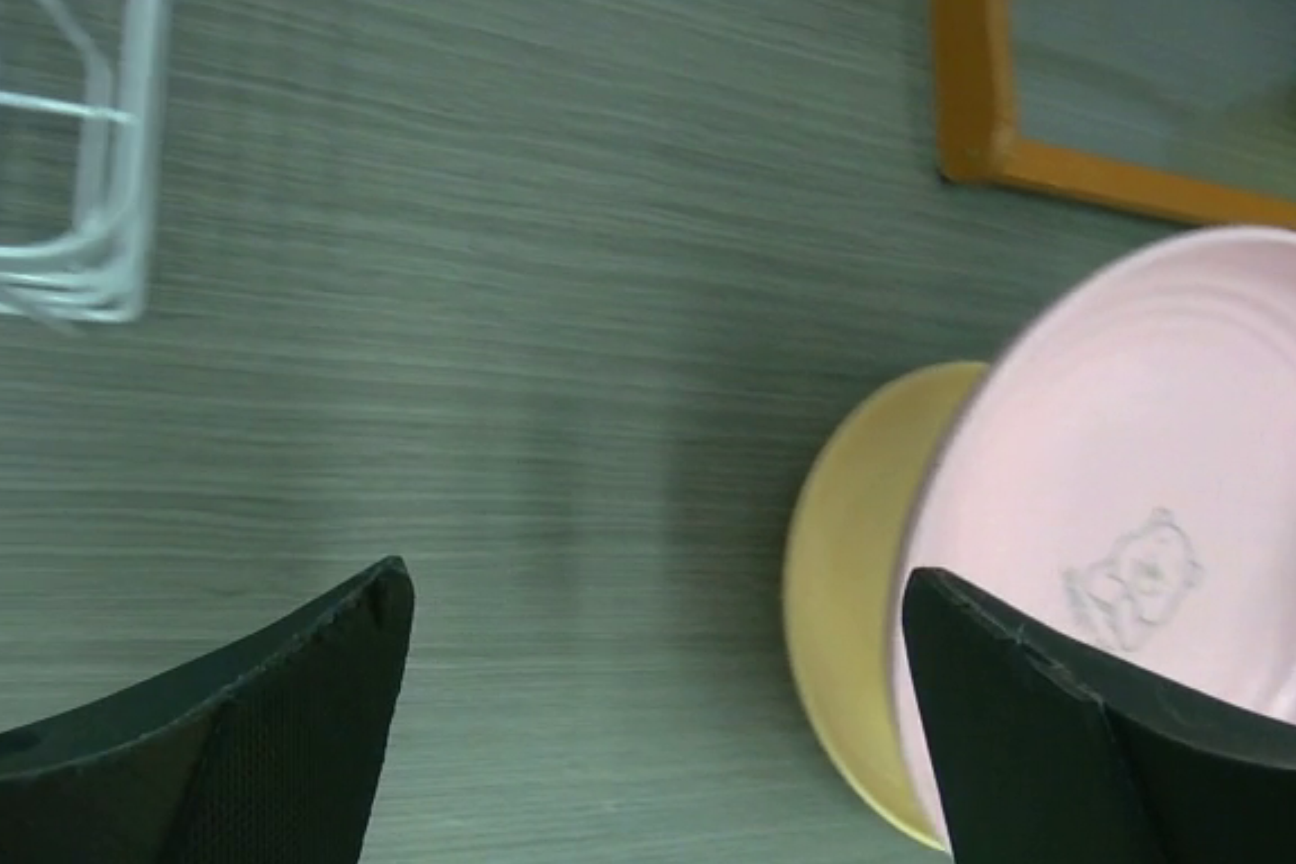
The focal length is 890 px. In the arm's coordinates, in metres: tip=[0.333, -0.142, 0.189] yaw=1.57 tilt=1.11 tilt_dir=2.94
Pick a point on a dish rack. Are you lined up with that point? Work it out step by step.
Dish rack: at (82, 271)
Where the gripper would land, going straight down: (486, 622)
Error right in the picture ~ -0.131 m
Error up in the picture ~ 0.107 m
Picture right, in the arm's axes = (cos(yaw), sin(yaw)) = (cos(1.57), sin(1.57)) = (0.001, 1.000)
Picture up, in the arm's axes = (-sin(yaw), cos(yaw)) = (-1.000, 0.001)
Move = error right * picture right + error up * picture up = -0.131 * (0.001, 1.000) + 0.107 * (-1.000, 0.001) = (-0.107, -0.131) m
New position = tip + move = (0.333, -0.142) + (-0.107, -0.131) = (0.226, -0.273) m
Length of the move = sqrt((-0.107)**2 + (-0.131)**2) = 0.169 m
Lined up (within 0.02 m)? 0.169 >= 0.02, so no
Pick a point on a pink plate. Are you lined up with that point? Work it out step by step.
Pink plate: at (1157, 478)
Where the gripper would land, going straight down: (486, 622)
Error right in the picture ~ 0.169 m
Error up in the picture ~ 0.038 m
Picture right, in the arm's axes = (cos(yaw), sin(yaw)) = (cos(1.57), sin(1.57)) = (0.001, 1.000)
Picture up, in the arm's axes = (-sin(yaw), cos(yaw)) = (-1.000, 0.001)
Move = error right * picture right + error up * picture up = 0.169 * (0.001, 1.000) + 0.038 * (-1.000, 0.001) = (-0.038, 0.169) m
New position = tip + move = (0.333, -0.142) + (-0.038, 0.169) = (0.295, 0.027) m
Length of the move = sqrt((-0.038)**2 + 0.169**2) = 0.173 m
Lined up (within 0.02 m)? 0.173 >= 0.02, so no
